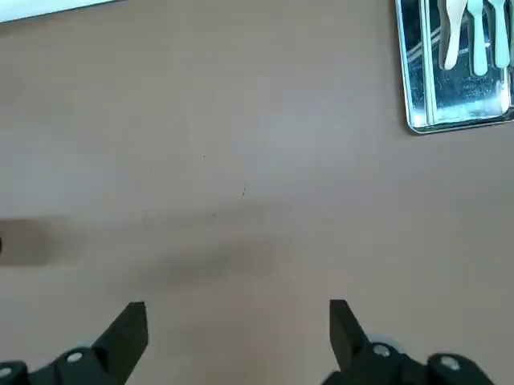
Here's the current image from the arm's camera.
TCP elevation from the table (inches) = 16.7
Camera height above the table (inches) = 22.7
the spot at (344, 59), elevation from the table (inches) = 0.0
